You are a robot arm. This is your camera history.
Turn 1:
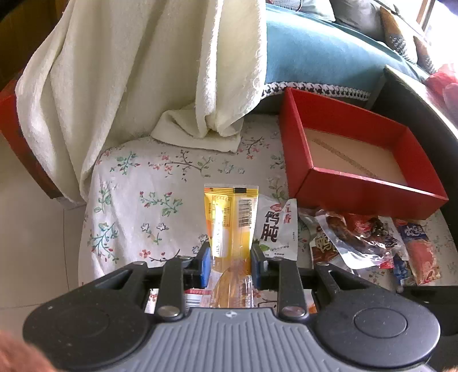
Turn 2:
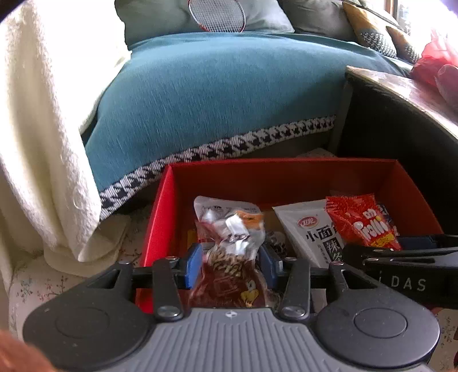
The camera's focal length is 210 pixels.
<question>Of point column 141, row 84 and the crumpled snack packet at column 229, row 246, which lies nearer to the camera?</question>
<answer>The crumpled snack packet at column 229, row 246</answer>
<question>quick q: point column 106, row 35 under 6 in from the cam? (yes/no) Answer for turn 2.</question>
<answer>No</answer>
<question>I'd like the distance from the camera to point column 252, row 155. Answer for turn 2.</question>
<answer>10.0 in</answer>
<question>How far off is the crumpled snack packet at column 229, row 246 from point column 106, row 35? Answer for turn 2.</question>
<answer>13.6 in</answer>
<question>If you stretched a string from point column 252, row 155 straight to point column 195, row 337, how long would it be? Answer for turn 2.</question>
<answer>8.9 in</answer>
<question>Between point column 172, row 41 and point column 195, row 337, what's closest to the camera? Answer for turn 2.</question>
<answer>Point column 195, row 337</answer>
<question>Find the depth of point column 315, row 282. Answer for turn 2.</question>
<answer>3.6 in</answer>
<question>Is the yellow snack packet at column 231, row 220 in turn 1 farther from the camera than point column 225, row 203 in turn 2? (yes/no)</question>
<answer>No</answer>
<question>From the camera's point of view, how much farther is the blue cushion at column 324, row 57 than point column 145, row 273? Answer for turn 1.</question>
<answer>7.5 in</answer>
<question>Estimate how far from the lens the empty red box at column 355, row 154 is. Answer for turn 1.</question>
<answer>12.7 in</answer>
